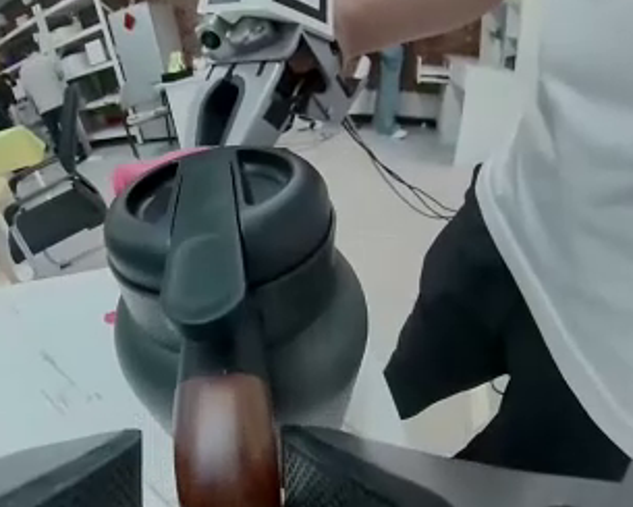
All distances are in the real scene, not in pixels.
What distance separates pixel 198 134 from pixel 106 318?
257 mm

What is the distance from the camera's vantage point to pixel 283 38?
7.85 inches

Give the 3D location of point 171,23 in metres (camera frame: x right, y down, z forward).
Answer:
(-1.385, -2.573, 2.778)

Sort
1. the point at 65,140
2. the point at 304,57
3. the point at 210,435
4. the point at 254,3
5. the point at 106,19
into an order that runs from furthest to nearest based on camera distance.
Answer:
the point at 106,19, the point at 65,140, the point at 304,57, the point at 254,3, the point at 210,435

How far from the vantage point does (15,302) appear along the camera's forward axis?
327 millimetres

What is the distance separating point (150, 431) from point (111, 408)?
0.171 ft

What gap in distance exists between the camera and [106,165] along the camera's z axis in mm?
2877

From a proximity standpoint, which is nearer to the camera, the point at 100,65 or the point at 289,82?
the point at 289,82

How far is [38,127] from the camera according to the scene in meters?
2.802

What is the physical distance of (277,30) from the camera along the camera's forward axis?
20.1 cm

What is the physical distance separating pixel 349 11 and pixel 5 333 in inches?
21.90

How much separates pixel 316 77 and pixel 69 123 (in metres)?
1.370

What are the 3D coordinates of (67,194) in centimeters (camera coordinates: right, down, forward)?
(-112.2, -30.6, 113.5)

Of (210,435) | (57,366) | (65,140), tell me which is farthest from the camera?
(65,140)

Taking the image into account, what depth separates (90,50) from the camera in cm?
262.1

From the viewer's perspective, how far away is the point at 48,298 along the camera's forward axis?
1.117ft

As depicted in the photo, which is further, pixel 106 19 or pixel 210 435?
pixel 106 19

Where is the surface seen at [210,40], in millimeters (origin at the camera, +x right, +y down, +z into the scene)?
(-72, -171, 215)

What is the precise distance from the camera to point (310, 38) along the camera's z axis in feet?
0.678

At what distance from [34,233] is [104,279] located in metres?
1.116

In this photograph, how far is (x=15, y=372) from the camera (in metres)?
0.239

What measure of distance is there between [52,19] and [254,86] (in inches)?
183.59

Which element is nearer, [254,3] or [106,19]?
[254,3]
